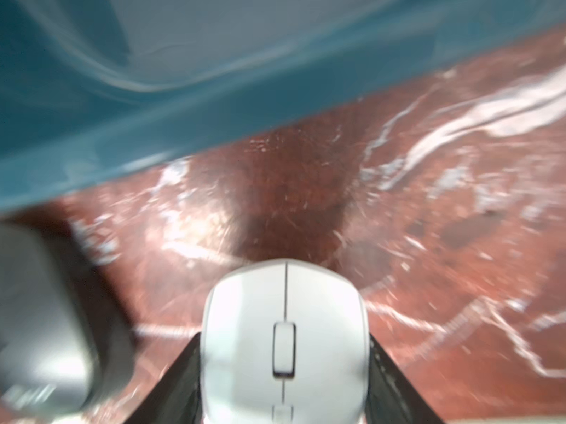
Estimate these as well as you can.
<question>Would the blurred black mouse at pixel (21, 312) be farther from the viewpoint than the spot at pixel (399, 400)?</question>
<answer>yes</answer>
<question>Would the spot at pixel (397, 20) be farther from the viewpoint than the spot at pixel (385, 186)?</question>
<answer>no</answer>
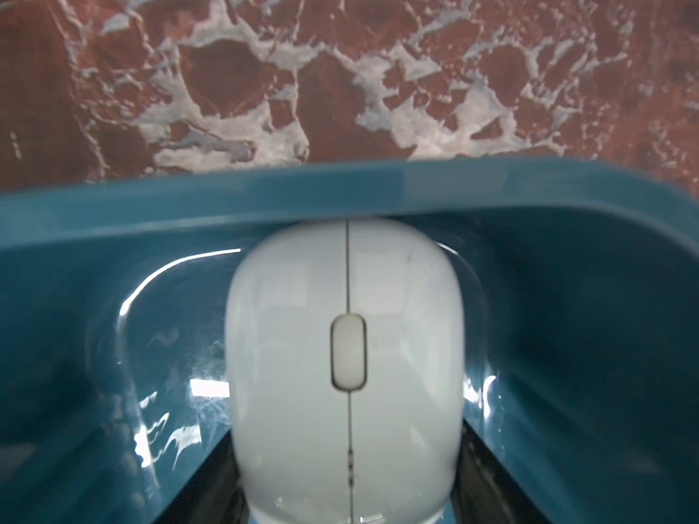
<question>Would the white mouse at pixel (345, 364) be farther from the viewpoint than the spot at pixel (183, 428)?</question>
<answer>no</answer>
